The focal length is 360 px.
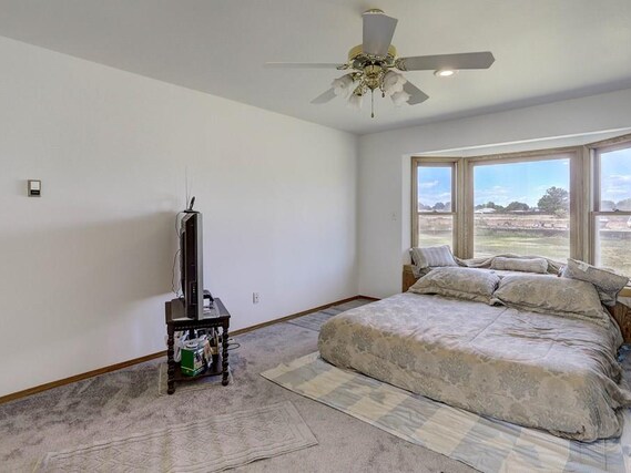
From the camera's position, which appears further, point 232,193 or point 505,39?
point 232,193

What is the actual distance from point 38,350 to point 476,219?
480 cm

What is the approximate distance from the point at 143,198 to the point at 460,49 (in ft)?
9.00

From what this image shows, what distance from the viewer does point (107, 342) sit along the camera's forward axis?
9.49 feet

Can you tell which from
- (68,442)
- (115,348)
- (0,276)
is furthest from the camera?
(115,348)

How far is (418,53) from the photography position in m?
2.54

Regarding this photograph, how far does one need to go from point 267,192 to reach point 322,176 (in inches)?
38.3

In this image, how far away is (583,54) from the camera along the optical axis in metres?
2.58

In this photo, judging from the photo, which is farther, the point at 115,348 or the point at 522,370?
the point at 115,348

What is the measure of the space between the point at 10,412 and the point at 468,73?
161 inches

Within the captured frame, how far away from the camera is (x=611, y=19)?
2.12 meters

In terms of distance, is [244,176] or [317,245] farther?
[317,245]

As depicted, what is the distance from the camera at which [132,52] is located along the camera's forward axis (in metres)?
2.59

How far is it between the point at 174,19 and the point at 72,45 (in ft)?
2.99

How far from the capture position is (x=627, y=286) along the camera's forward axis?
3393 mm

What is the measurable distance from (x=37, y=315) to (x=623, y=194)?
17.4ft

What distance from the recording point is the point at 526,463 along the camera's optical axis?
5.90 feet

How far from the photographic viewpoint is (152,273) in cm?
313

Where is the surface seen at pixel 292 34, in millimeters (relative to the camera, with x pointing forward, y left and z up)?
(2307, 150, 1307)

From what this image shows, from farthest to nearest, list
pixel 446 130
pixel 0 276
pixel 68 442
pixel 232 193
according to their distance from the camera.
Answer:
pixel 446 130 → pixel 232 193 → pixel 0 276 → pixel 68 442

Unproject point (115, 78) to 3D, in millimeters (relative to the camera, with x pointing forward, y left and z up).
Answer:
(2875, 1605, 1277)

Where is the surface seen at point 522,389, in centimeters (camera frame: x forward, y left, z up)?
(208, -121, -90)

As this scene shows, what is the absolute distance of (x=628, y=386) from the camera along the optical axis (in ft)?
8.43
